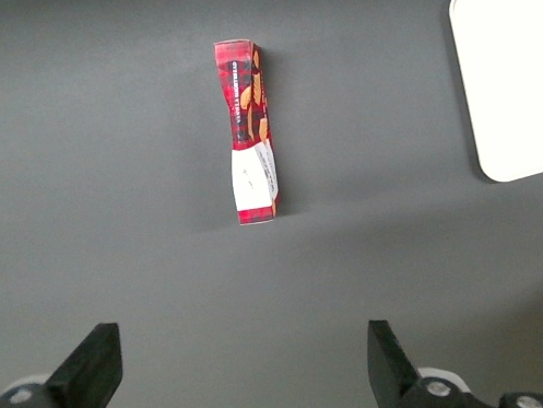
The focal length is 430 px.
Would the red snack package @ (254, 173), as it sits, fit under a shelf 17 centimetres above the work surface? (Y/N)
Y.
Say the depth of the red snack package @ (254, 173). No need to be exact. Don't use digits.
Forty-nine centimetres.
